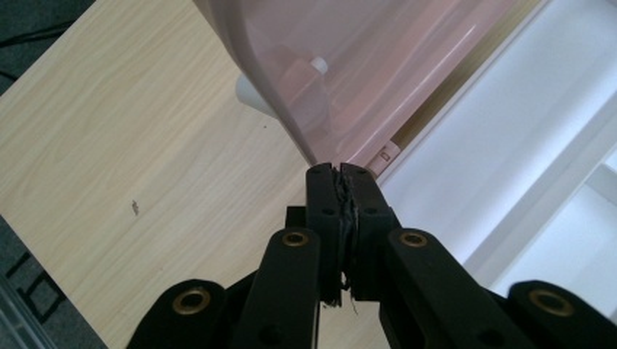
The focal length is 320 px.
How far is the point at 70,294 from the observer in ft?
1.043

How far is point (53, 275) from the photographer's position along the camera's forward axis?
323mm

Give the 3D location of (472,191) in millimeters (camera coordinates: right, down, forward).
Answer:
(99, 10, 191)

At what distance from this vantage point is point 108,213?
0.327m

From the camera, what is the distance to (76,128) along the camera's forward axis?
346 mm

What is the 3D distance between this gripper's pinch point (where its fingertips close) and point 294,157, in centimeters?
20.4

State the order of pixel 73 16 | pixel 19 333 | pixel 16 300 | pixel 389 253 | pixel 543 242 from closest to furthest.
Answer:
pixel 389 253 → pixel 543 242 → pixel 19 333 → pixel 16 300 → pixel 73 16

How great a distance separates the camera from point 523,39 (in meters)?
0.203

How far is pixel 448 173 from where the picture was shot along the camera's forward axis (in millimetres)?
194

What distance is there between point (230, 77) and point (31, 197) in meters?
0.252

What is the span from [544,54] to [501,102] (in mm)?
43

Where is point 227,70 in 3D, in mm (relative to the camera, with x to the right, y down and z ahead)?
(-87, -112, 337)

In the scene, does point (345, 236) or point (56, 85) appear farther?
point (56, 85)

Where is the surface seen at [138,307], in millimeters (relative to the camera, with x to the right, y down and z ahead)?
(-167, 131, 308)

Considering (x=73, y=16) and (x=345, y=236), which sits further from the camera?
(x=73, y=16)

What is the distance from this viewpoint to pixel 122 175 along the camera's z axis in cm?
33.1

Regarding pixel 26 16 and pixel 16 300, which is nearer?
pixel 16 300

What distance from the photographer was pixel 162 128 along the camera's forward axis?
1.098ft

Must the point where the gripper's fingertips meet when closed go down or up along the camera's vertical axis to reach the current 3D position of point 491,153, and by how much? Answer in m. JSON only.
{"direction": "up", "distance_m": 0.021}

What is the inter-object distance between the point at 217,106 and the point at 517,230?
0.284 metres

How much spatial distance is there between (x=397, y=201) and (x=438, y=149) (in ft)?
0.138

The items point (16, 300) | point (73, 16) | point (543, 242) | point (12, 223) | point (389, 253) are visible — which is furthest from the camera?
point (73, 16)

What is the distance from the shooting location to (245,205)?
0.312 meters

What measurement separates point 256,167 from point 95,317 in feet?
0.717

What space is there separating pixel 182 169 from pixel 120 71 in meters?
0.139

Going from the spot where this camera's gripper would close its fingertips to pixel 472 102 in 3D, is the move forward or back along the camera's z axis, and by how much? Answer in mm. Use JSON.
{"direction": "forward", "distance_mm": 86}

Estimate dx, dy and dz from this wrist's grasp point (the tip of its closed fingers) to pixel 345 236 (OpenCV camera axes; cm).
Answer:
(0.0, 0.9, -2.8)
